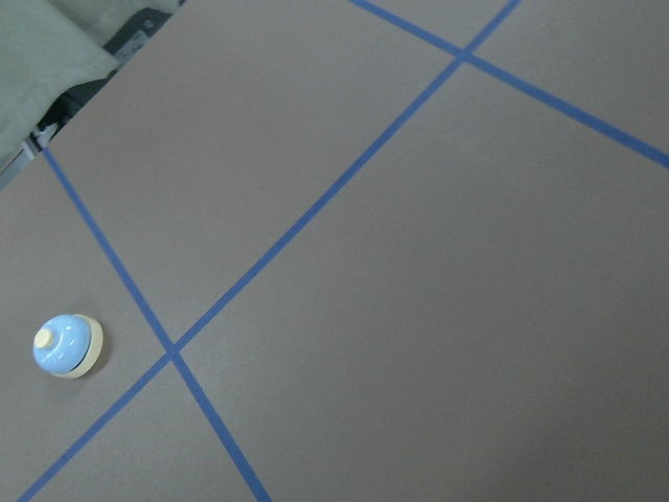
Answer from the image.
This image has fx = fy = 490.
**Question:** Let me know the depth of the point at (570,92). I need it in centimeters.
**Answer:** About 41.9 cm.

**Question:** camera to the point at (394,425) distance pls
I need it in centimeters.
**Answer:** About 35.3 cm.

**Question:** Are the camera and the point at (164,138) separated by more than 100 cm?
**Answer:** Nope.

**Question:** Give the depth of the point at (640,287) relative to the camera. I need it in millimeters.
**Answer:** About 331 mm.

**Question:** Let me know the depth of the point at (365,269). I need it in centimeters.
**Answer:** About 42.0 cm.

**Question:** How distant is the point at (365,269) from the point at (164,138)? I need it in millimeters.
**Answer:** About 350 mm.

